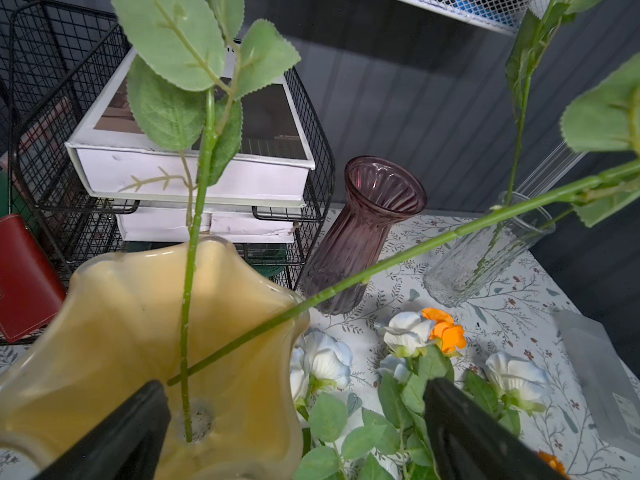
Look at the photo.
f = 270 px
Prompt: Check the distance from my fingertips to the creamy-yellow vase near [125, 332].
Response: 140 mm.

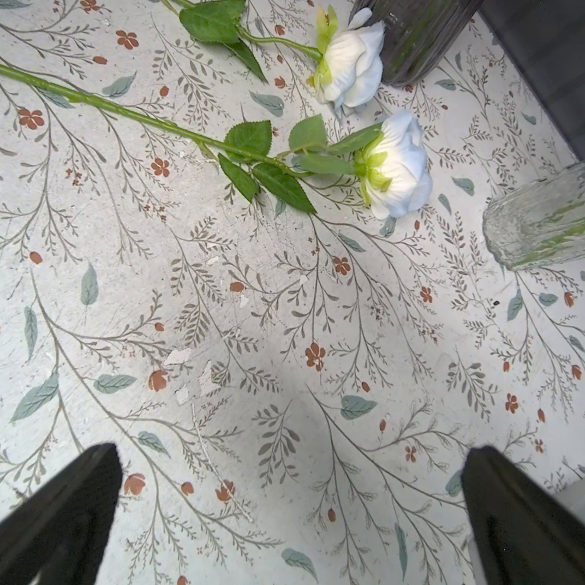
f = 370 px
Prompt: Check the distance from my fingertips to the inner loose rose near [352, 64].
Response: 287 mm.

